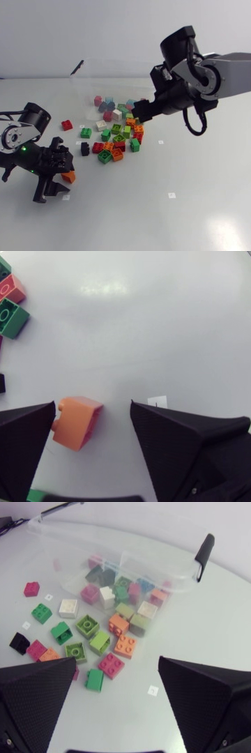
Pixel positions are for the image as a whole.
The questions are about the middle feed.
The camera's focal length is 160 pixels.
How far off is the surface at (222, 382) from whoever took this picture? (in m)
0.120m.
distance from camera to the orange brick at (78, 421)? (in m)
0.089m, roughly.
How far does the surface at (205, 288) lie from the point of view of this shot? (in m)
The depth is 0.129m.
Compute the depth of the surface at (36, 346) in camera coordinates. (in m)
The camera is 0.127m from the surface at (36, 346).
